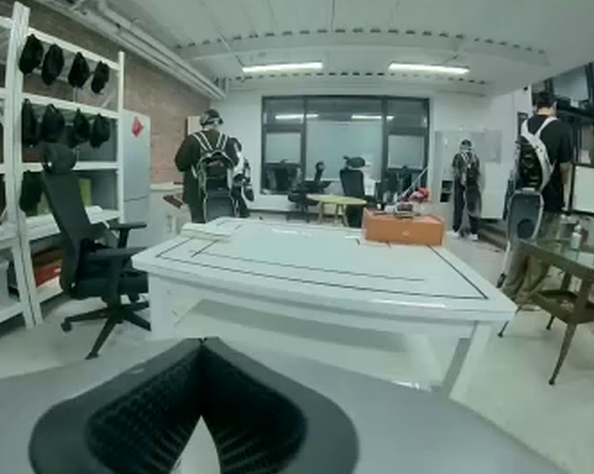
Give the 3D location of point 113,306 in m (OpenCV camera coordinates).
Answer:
(-1.041, 0.447, 1.323)

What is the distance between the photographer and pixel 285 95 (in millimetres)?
5172

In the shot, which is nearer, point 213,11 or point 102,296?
point 102,296

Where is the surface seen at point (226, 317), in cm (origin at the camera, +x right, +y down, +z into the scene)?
(-19.6, 23.9, 76.1)

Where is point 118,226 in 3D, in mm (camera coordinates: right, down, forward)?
(-1123, -49, 1467)

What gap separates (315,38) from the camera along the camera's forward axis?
3.293 metres

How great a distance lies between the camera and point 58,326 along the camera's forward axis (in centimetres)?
123.3

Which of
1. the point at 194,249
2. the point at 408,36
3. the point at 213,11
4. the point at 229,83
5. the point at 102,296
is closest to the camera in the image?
the point at 194,249

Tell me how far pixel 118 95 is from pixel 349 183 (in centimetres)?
266.3

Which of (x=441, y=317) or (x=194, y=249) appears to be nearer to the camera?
(x=441, y=317)

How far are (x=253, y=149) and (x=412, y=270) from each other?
528.2cm

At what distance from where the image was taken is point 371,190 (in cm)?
555.4

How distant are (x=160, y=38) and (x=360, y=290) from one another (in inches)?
170.97

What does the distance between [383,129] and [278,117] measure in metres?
2.155

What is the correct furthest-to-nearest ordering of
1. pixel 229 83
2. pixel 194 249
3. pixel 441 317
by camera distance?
pixel 229 83, pixel 194 249, pixel 441 317

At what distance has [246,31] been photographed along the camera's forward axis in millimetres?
3110

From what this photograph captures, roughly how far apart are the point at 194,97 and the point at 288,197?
2736 millimetres

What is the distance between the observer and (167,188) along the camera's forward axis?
9.674 ft

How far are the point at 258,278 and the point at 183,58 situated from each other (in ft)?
14.207

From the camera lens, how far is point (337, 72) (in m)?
4.866

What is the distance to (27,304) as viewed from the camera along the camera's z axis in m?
1.089

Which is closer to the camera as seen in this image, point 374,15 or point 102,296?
point 102,296

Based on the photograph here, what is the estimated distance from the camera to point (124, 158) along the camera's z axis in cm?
193.9
